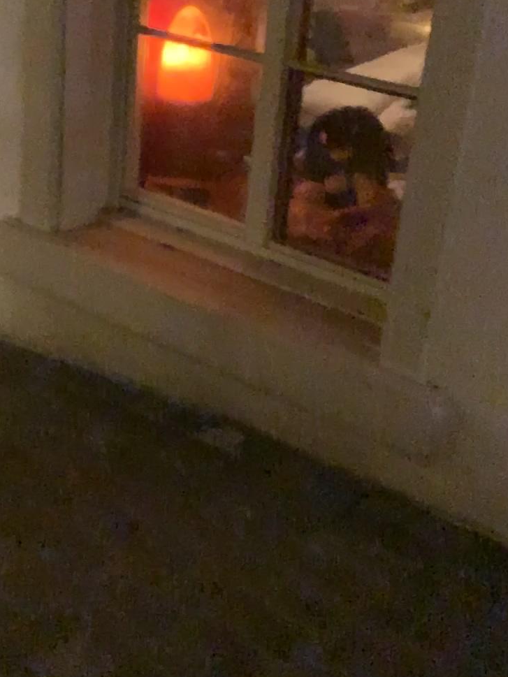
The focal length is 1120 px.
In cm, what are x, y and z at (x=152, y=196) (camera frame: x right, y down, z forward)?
(-28, -39, 305)

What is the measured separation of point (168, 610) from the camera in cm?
206

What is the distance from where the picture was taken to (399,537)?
230 cm

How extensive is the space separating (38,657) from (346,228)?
1.29m

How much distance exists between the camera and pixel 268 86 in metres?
2.65

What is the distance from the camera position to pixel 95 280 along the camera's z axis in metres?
2.80

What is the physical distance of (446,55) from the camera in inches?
81.7

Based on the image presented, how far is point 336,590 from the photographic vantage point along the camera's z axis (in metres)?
2.14

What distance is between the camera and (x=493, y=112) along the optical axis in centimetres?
207

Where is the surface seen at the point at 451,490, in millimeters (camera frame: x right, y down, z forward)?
(407, 313, 2349)

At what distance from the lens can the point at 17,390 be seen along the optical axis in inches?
112

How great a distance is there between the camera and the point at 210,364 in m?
2.65

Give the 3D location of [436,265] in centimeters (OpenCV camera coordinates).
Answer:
(36, -15, 223)

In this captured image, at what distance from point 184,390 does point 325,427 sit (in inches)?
16.7
